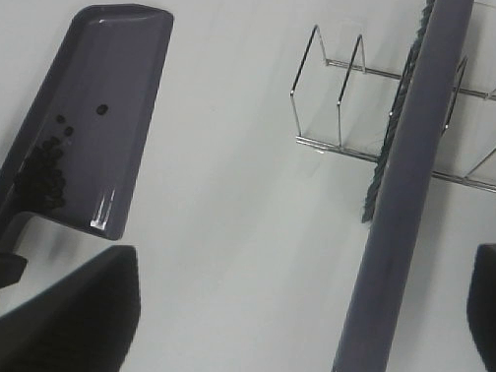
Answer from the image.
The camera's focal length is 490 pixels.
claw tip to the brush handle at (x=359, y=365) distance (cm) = 17.9
